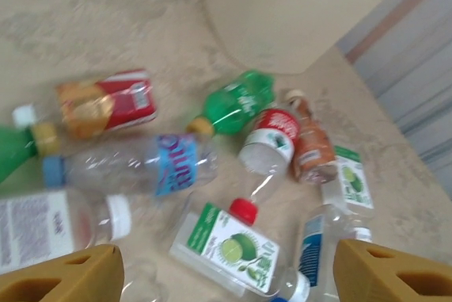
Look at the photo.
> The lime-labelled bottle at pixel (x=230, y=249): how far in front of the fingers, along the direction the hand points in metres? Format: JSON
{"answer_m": 0.16}
